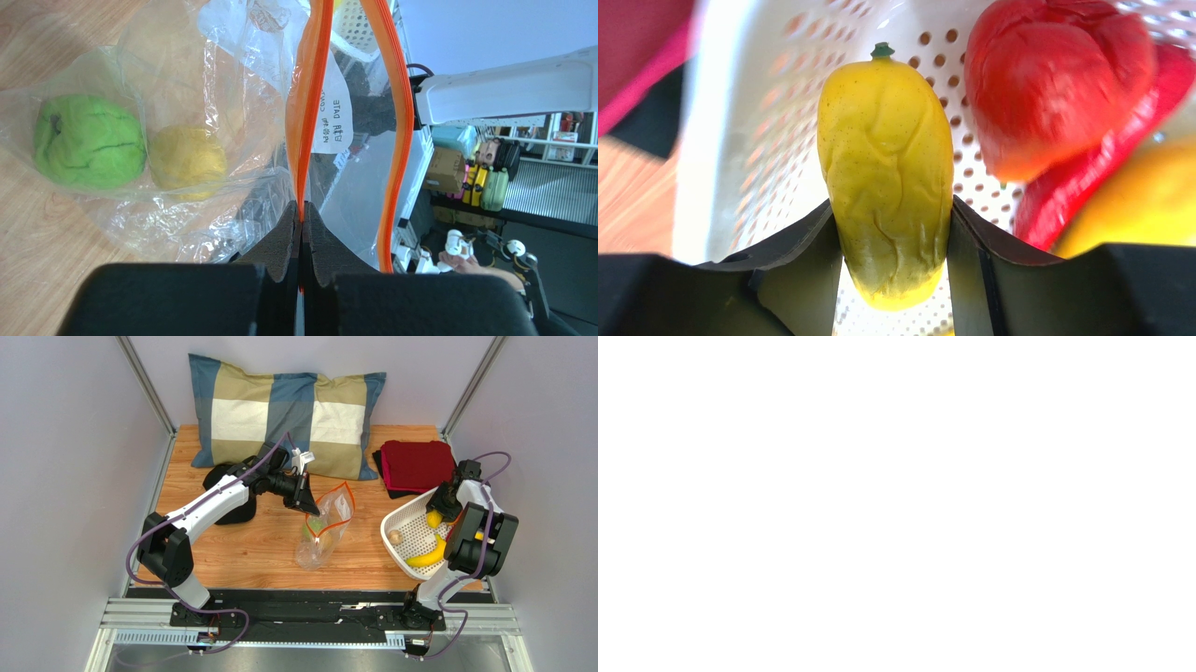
Pixel (x=905, y=203) sits 98 mm from the camera.
From the viewpoint of this photo, pixel (x=837, y=191) is 98 mm away.
Going straight from pixel (x=905, y=203) to pixel (x=837, y=191) covers 22 mm.
